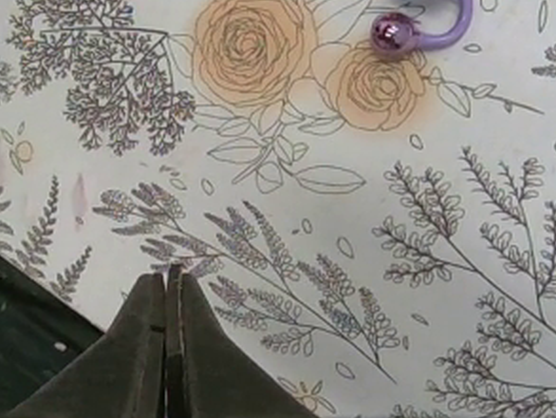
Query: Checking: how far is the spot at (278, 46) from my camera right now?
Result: 9.1 in
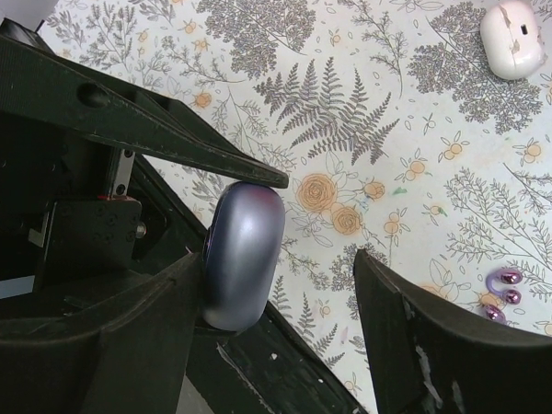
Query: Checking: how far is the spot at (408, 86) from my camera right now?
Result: 13.5 in
